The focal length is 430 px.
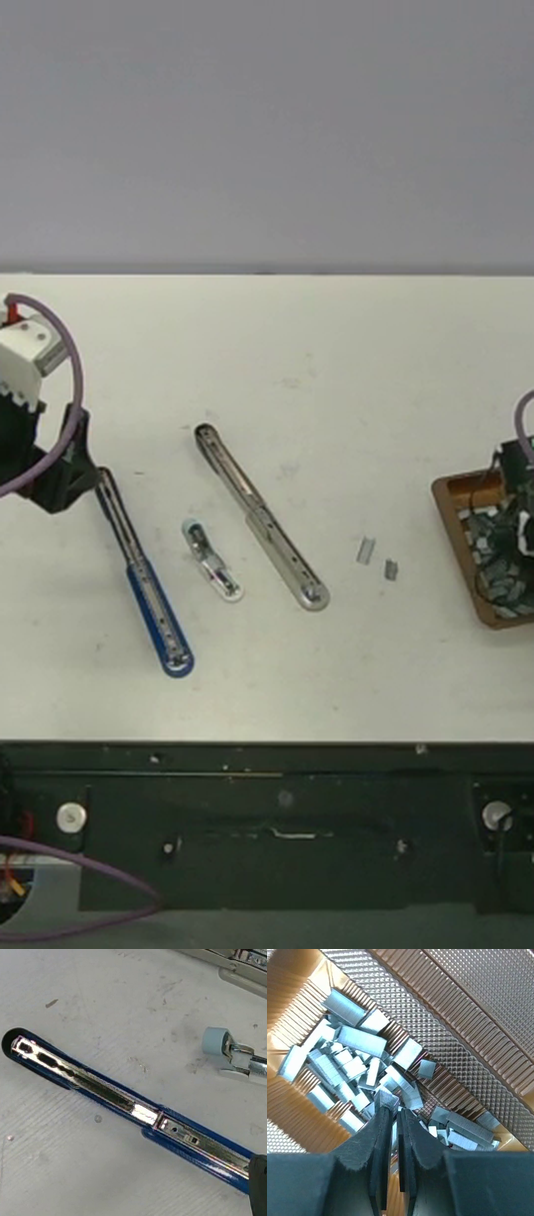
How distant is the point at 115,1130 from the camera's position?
1.243 feet

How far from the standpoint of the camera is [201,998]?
397 millimetres

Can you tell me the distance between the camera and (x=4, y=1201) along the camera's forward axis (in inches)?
14.39

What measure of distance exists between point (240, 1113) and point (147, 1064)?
0.10 metres

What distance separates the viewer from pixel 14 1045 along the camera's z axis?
0.36 meters

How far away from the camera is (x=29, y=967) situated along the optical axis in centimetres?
38.9

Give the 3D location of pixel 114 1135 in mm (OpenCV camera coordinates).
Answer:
(-17, 47, 378)

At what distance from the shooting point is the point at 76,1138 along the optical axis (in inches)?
14.79

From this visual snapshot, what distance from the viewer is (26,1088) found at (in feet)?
1.24

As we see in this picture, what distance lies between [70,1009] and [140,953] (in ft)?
0.27

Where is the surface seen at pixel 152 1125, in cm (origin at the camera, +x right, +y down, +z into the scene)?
(1.6, 3.6, 35.9)

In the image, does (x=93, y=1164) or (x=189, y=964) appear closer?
(x=93, y=1164)

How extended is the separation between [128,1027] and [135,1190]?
0.14 m

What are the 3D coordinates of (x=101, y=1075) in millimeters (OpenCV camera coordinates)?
(-27, -5, 366)

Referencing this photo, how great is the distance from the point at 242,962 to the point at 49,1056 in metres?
0.18

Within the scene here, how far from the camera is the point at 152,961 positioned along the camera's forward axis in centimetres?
39.7

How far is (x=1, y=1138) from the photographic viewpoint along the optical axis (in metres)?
0.37

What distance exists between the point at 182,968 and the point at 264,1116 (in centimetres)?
15.4

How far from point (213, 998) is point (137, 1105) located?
123mm
